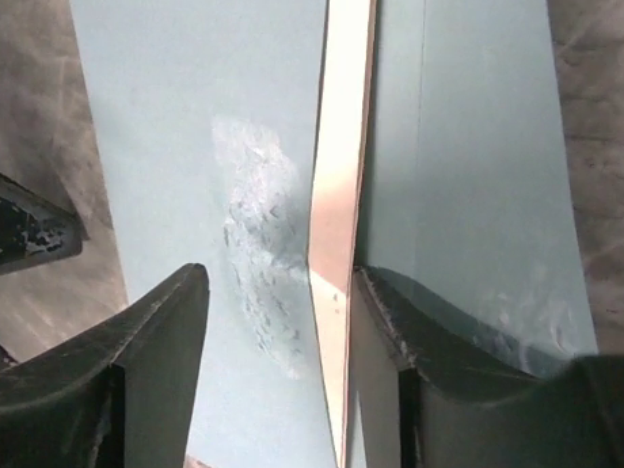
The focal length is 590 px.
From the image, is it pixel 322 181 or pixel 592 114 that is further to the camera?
pixel 322 181

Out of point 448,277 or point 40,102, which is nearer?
point 448,277

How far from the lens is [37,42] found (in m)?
0.193

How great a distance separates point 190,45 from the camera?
6.03 inches

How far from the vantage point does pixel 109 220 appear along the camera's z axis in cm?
21.1

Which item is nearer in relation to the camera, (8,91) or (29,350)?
(8,91)

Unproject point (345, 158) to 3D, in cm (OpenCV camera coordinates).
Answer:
(0.8, -1.8, 13.9)

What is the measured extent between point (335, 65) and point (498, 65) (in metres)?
0.036

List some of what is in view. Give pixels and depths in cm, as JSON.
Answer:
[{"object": "envelope", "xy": [177, 84], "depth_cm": 16.2}]

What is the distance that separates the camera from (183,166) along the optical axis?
6.84 inches

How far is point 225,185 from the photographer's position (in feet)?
0.546

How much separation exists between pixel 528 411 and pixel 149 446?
0.236 feet

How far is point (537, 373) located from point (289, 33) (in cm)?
9.6

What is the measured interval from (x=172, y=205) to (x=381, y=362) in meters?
0.107

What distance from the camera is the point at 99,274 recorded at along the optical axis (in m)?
0.231

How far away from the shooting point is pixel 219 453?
0.228 metres

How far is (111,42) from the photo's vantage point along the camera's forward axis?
0.559ft

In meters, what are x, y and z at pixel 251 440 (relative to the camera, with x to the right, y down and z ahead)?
(-0.021, 0.073, 0.211)
